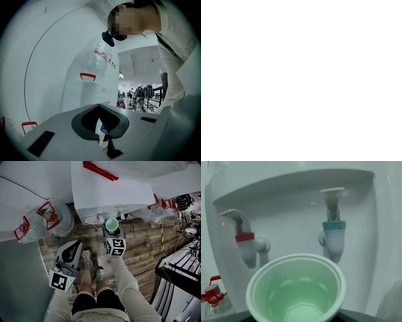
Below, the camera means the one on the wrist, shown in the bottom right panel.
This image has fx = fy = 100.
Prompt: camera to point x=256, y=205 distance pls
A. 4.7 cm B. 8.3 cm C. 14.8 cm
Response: C. 14.8 cm

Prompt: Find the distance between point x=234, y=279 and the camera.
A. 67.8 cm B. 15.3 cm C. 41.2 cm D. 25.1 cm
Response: B. 15.3 cm

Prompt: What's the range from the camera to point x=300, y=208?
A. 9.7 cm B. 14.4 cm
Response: B. 14.4 cm

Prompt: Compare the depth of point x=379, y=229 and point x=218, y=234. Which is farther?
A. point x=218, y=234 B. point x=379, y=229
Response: A. point x=218, y=234

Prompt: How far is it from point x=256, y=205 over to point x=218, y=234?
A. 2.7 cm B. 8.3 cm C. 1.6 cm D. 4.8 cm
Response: B. 8.3 cm

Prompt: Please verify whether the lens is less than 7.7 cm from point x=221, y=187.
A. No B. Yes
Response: A. No

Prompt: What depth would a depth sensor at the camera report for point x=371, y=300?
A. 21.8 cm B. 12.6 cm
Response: B. 12.6 cm

